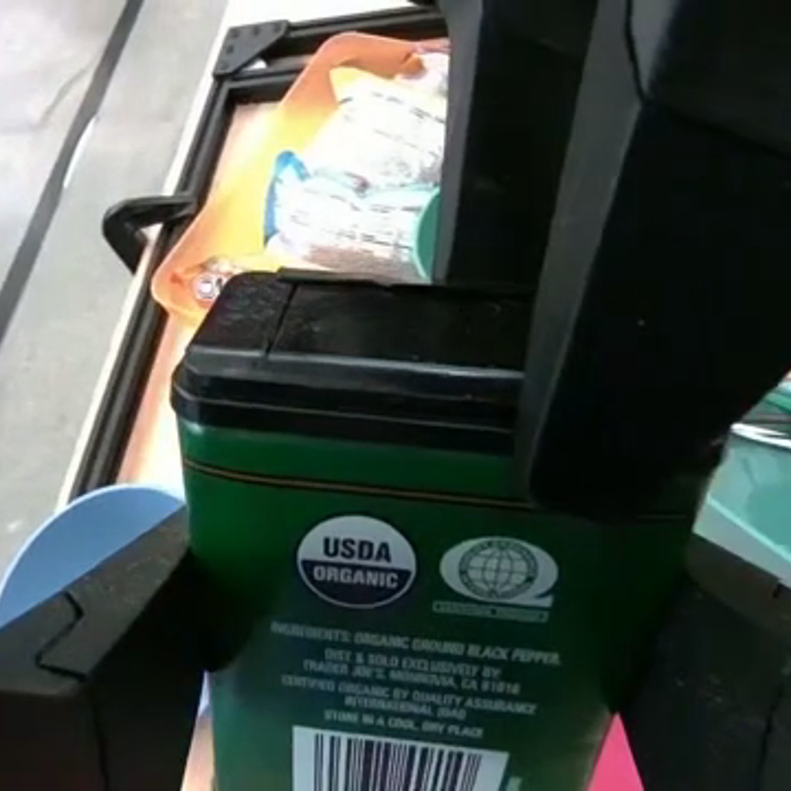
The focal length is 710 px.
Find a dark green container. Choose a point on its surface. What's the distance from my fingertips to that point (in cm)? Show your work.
Where the fingertips would meet: at (392, 526), depth ~ 11.0 cm
Dark green container: at (444, 607), depth ~ 8.1 cm
Ahead = object depth - fingertip depth = 8.1 - 11.0 = -2.9 cm
Right of the fingertips ~ 0.3 cm
Down from the fingertips ~ 0.4 cm
Total distance = sqrt(ahead**2 + right**2 + down**2) = sqrt((-2.9)**2 + 0.3**2 + 0.4**2) = 2.9 cm
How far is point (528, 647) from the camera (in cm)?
8.3
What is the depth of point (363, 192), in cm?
46.0
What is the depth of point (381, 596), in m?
0.08
